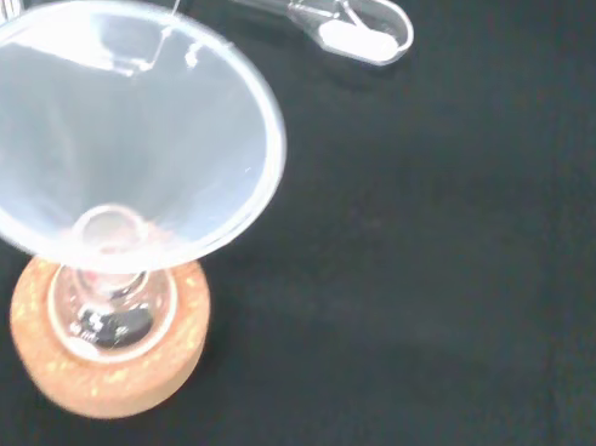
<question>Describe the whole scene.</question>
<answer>A wide, translucent funnel sits on a clear glass vessel supported by a cork-coloured ring at the left of the photo. At the top, a clear glass piece with a rounded end holds something white. Everything rests on a dark surface, most of which is empty on the right.</answer>
<question>So how far away from us is the weighing funnel at (341, 22) in this picture? Use centimeters.</question>
<answer>From the lens, the weighing funnel at (341, 22) is about 43.2 cm away.</answer>
<question>In terms of depth, which comes first from the camera: the spot at (306, 39) or the spot at (276, 223)?</question>
<answer>In this photo, of the spot at (306, 39) and the spot at (276, 223), the one closer to the camera is the spot at (276, 223).</answer>
<question>Estimate how far the spot at (381, 299) lies from the spot at (427, 292) in the physical scene. Use centimeters.</question>
<answer>The Euclidean distance from the spot at (427, 292) to the spot at (381, 299) measures 2.5 cm.</answer>
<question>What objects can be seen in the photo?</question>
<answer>Funnel, glass vessel, cork ring, glass piece holding white material</answer>
<question>Estimate, in the real 3D scene, the distance from the weighing funnel at (341, 22) to the spot at (160, 329). Use centimeters.</question>
<answer>The Euclidean distance from the weighing funnel at (341, 22) to the spot at (160, 329) measures 22.5 cm.</answer>
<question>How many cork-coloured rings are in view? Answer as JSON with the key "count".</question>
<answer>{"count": 1}</answer>
